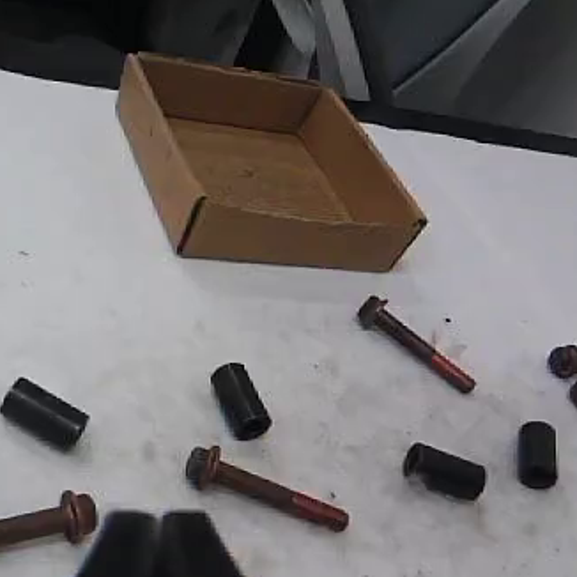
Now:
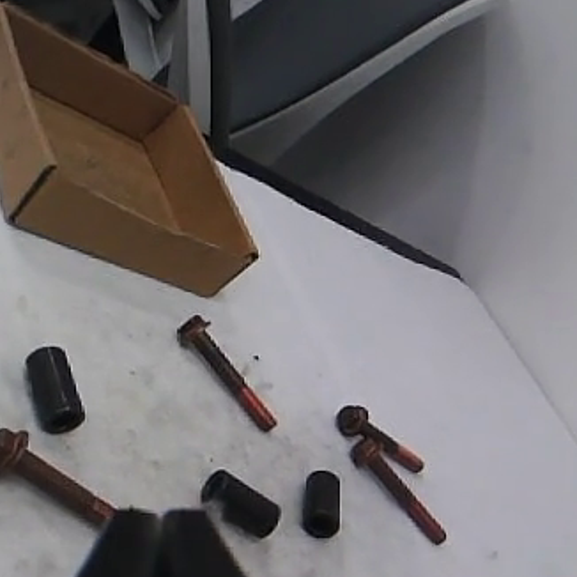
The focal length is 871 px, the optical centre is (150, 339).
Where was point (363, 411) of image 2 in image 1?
[575, 349]
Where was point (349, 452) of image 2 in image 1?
[568, 394]
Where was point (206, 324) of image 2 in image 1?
[383, 303]
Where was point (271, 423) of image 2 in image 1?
[470, 385]
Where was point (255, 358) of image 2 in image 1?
[447, 321]
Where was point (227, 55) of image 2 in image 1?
[369, 19]
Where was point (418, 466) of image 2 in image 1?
out of view
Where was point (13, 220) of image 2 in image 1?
[180, 251]
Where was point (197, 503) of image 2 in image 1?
[399, 479]
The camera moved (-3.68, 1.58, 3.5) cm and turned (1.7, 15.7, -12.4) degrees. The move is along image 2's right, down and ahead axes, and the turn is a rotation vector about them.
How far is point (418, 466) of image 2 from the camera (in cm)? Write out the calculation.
Same point in image 1: out of view, so can't triangulate
Depth by eye ≈ 55.5 cm
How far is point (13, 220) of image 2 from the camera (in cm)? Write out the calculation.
Same point in image 1: (180, 251)
Lens distortion: small
Without the rotation = (180, 251) rotated by (-1.7, -15.7, 12.4) degrees = (-44, 257)
Disparity in x = -44 - 13 = -57 px
Pixels from centre = -44 - 150 = -194 px
Depth = (focal length · move right - pixels from centre · move ahead) / disparity = (871 · (-3.68) - (-194) · 3.5) / (-57) = (-3205.28 - (-679)) / (-57) = -2526.28 / (-57) = 44.3 cm
